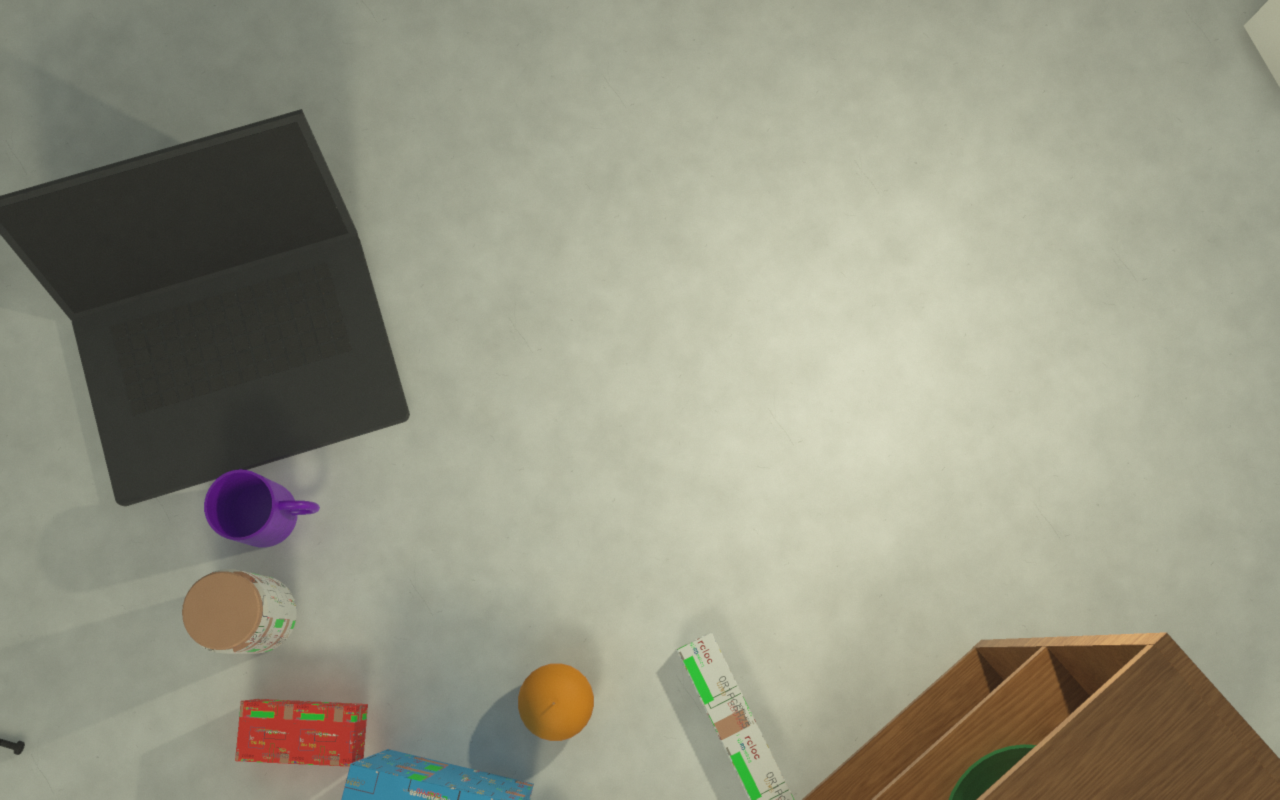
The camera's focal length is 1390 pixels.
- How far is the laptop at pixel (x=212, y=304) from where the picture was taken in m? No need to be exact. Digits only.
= 1.6
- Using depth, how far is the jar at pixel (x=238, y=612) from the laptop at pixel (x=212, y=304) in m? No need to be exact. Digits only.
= 0.4
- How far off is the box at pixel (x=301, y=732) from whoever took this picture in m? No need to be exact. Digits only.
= 1.5
